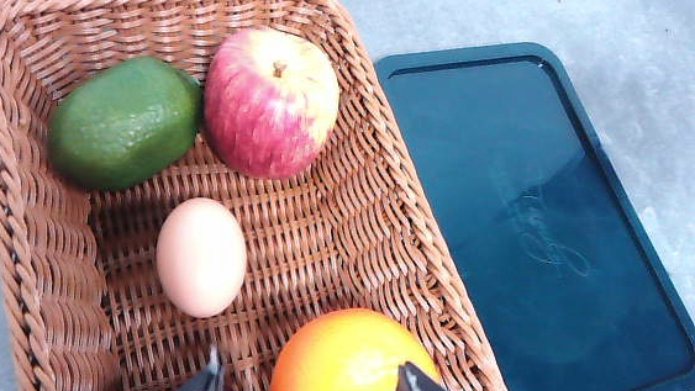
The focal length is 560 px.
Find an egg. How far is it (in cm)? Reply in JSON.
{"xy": [201, 257], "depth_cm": 26.1}
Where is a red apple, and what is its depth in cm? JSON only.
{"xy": [270, 101], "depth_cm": 26.9}
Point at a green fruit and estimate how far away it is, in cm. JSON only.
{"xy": [125, 120], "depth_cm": 26.4}
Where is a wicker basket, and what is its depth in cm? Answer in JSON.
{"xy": [24, 259], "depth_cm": 22.7}
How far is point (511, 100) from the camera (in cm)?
41.5
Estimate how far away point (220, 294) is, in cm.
26.3
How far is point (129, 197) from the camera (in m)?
0.30
